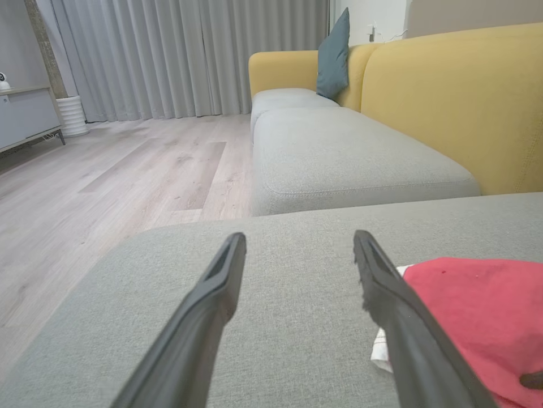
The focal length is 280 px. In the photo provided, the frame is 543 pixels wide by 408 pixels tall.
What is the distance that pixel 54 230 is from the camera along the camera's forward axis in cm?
124.5

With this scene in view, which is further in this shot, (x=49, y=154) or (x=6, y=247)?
(x=49, y=154)

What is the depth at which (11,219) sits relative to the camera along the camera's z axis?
1.375m

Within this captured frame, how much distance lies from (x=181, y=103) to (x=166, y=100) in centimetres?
18.5

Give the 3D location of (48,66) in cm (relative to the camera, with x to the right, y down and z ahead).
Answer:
(-210.0, -129.8, 276.0)

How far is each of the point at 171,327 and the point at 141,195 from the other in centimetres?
158.6

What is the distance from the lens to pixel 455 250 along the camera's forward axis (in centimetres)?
31.5

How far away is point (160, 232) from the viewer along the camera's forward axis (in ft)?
1.498

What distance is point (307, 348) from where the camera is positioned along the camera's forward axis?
22.8 cm

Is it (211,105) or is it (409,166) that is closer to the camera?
(409,166)

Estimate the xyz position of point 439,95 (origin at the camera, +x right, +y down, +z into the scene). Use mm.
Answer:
(536, -349, 841)

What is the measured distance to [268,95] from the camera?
2143 mm

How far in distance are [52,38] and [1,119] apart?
169.1cm

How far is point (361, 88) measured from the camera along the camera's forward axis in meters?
1.546

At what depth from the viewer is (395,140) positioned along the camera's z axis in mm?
849

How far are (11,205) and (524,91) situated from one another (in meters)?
2.142

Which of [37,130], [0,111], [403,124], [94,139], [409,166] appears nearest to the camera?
[409,166]

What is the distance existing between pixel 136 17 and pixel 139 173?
7.932ft

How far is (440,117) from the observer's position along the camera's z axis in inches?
32.84

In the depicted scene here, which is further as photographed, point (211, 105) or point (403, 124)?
point (211, 105)

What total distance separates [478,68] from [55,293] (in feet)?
4.547

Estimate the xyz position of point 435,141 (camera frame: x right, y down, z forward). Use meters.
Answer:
(0.535, -0.204, 0.856)

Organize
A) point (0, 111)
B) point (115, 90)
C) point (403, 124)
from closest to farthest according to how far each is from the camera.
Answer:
point (403, 124), point (0, 111), point (115, 90)
